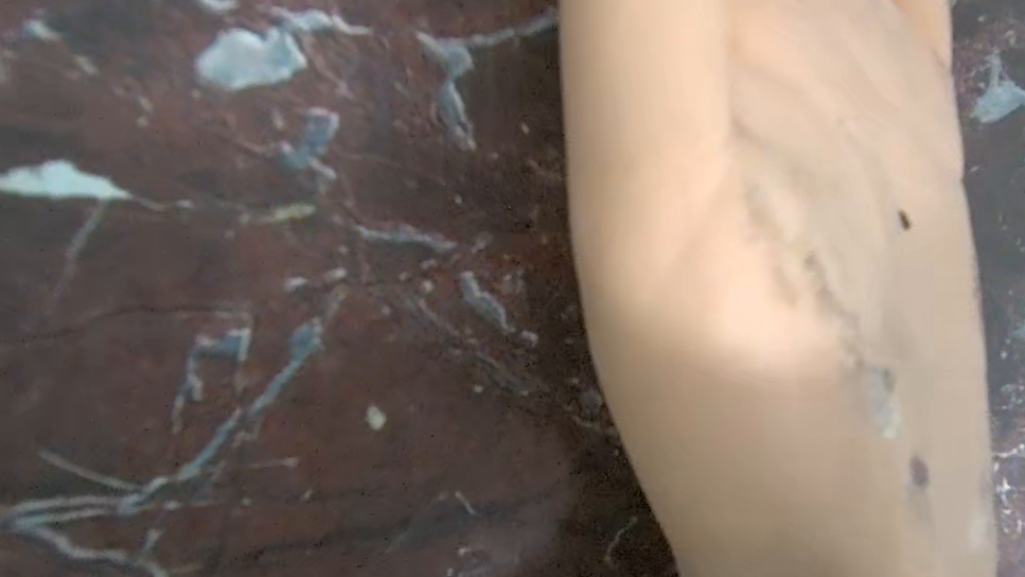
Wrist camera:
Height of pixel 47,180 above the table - 0.0 inches.
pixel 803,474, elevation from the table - 1.8 inches.
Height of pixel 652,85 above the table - 1.4 inches.
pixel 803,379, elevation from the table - 1.8 inches.
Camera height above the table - 4.1 inches.
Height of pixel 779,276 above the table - 1.8 inches.
